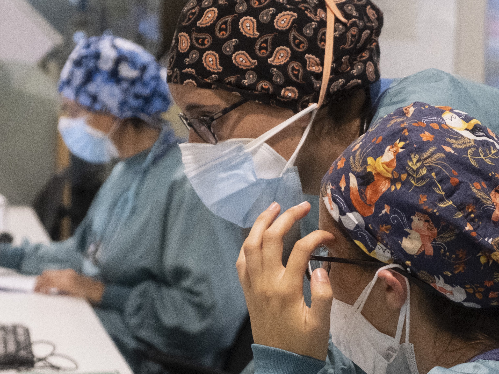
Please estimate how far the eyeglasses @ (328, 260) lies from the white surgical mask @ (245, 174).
roughly 0.3 m
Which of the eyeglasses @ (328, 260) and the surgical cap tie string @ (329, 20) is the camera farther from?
the surgical cap tie string
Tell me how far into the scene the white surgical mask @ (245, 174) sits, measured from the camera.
roughly 1.5 m
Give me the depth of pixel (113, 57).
roughly 2.2 m
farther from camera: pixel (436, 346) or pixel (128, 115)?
pixel (128, 115)
